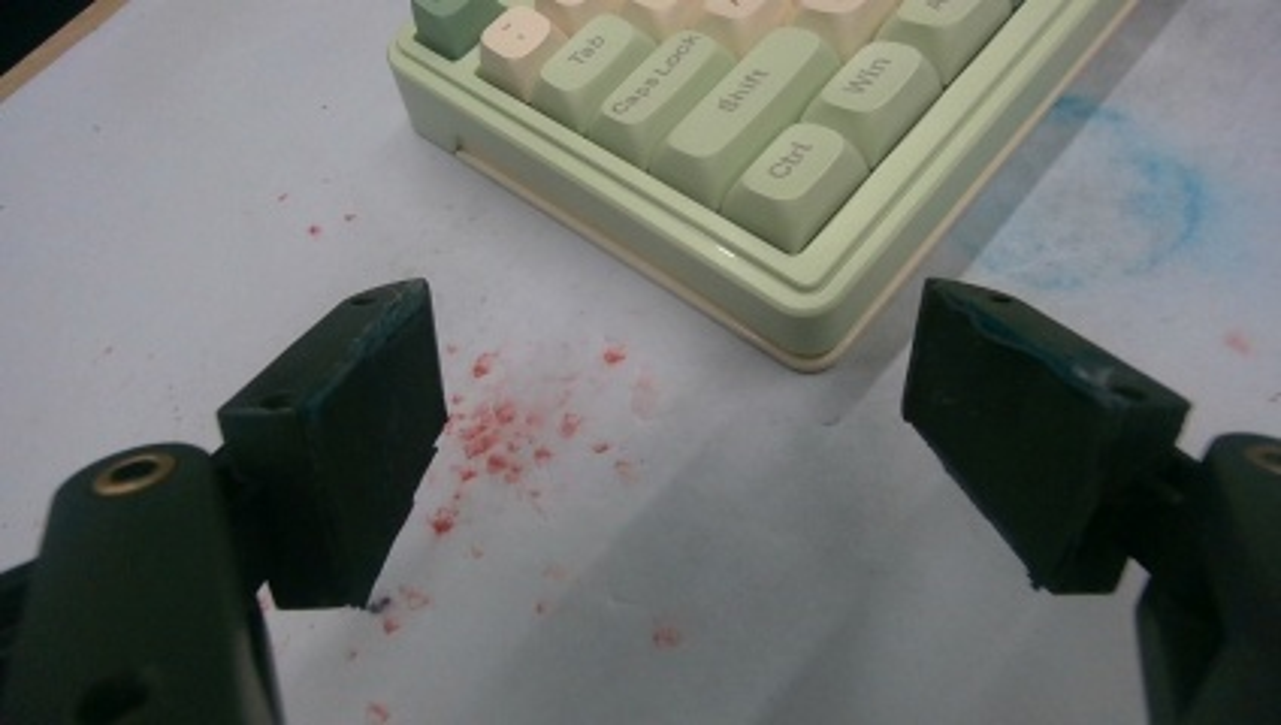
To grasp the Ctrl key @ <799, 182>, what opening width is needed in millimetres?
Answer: 22 mm
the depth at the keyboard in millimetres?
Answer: 125 mm
